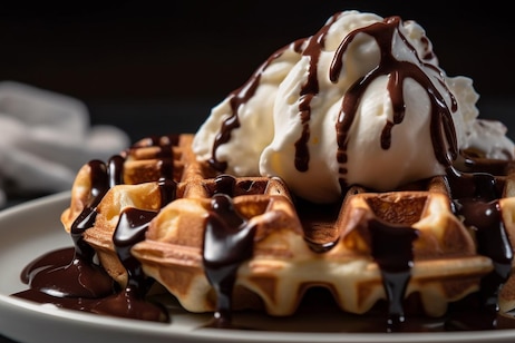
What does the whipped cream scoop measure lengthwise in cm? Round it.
approx. 9 cm
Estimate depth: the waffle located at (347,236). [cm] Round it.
approx. 42 cm
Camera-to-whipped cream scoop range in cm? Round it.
approx. 45 cm
